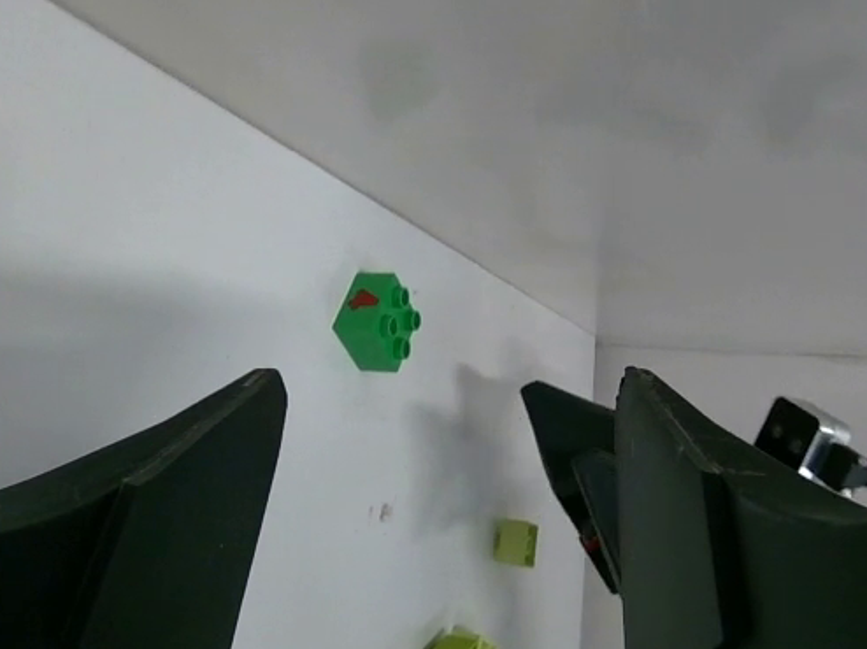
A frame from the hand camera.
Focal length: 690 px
Robot self-check: advance 10 inches in gripper direction; still short of the yellow-green lego at (515, 537)?
(a) No
(b) Yes
a
Say whether the arm needs to shift left or right to align with the green lego at (378, 321).
(a) right
(b) left
b
left or right of the gripper, the yellow-green lego at (515, 537)?
(a) left
(b) right
b
Looking down the gripper's axis, how far ahead of the tips is the green lego at (378, 321)?
(a) 6.0 inches
(b) 3.9 inches
(c) 1.6 inches
(d) 2.5 inches
b
